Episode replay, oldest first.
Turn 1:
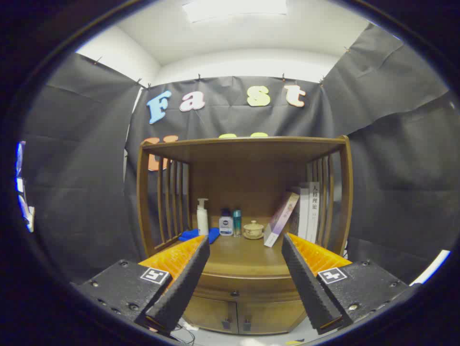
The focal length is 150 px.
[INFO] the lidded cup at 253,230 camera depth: 56.8 cm
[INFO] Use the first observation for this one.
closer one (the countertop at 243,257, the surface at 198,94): the countertop at 243,257
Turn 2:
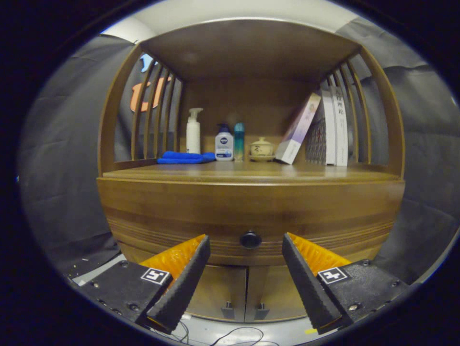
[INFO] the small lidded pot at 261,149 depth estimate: 43.7 cm
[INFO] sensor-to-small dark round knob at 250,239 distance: 17.3 cm
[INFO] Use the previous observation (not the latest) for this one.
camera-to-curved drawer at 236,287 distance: 29.5 cm
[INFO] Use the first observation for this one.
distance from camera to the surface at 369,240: 52.9 cm
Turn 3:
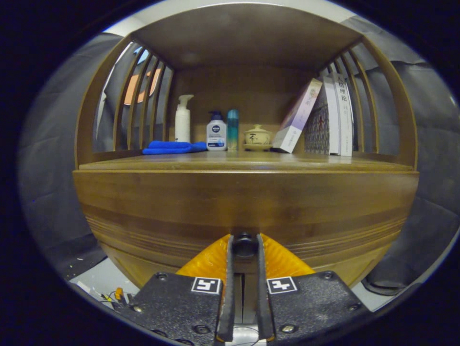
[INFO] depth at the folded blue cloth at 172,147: 35.5 cm
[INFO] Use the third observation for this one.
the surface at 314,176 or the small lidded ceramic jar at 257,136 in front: the surface at 314,176
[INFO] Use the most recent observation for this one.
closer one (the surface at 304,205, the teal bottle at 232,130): the surface at 304,205
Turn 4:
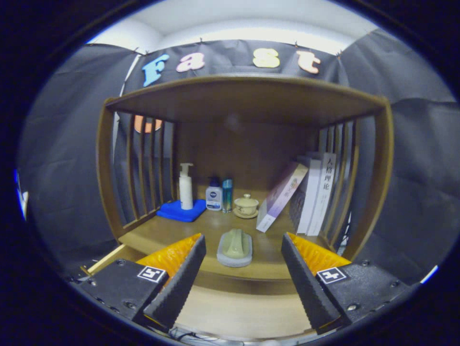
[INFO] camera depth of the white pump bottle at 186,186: 51.7 cm
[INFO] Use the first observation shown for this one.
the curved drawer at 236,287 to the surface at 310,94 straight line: 170.2 cm
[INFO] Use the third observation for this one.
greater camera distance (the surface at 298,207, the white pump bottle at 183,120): the white pump bottle at 183,120
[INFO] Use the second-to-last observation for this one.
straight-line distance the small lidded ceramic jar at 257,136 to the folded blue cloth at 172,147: 22.0 cm
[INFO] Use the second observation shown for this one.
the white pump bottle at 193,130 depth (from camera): 46.1 cm
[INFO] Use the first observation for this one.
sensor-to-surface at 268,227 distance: 59.5 cm
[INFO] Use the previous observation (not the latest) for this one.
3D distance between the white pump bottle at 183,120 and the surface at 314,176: 39.2 cm
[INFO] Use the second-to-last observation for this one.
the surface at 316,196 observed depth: 12.5 cm
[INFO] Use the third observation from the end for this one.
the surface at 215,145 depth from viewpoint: 50.3 cm
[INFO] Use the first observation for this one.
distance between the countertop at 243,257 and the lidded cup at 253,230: 16.2 cm
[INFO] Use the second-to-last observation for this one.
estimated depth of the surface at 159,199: 14.2 cm
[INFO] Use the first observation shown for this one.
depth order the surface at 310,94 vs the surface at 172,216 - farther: the surface at 310,94
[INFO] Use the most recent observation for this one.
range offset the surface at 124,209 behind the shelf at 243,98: 70.9 cm
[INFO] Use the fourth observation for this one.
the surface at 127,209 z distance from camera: 101.6 cm
